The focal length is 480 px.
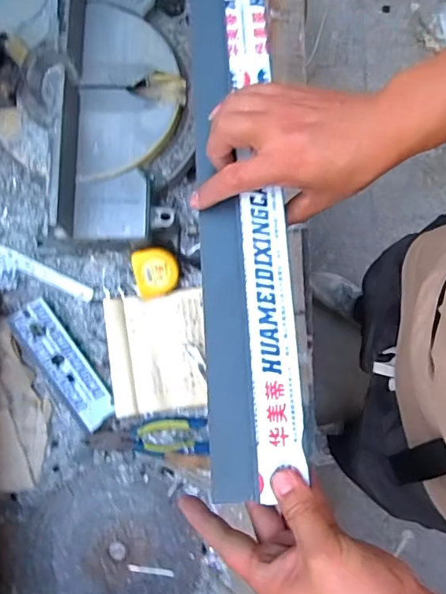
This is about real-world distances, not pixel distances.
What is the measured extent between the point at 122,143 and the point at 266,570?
600mm

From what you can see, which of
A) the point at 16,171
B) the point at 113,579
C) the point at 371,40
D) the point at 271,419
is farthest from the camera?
the point at 371,40

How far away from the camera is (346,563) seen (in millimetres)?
315

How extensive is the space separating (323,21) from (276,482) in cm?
164.7

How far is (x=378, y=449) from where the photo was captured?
0.664 m

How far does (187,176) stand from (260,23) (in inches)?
13.03

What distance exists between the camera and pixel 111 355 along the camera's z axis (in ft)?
2.429

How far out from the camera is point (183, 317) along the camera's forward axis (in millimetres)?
744

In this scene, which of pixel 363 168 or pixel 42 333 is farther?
pixel 42 333

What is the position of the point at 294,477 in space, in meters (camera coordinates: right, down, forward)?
(0.054, 0.135, 0.359)

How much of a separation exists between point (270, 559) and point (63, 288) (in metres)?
0.549

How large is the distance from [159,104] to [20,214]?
28.1 centimetres

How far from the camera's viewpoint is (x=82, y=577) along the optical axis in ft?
2.317

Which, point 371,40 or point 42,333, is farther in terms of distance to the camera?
point 371,40

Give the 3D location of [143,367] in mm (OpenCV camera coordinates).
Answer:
(-118, 106, 738)

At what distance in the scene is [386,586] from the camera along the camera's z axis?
314 mm

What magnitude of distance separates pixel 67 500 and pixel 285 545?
472 mm

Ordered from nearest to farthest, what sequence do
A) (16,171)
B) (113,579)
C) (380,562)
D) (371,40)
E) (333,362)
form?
(380,562) < (113,579) < (16,171) < (333,362) < (371,40)

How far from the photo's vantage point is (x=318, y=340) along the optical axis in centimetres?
143.8

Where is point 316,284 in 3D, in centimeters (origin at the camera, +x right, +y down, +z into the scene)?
(27.3, -3.6, 138.7)

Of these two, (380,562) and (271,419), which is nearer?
(380,562)

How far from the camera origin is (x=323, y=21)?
1.590 m

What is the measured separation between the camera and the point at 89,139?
73.4 cm
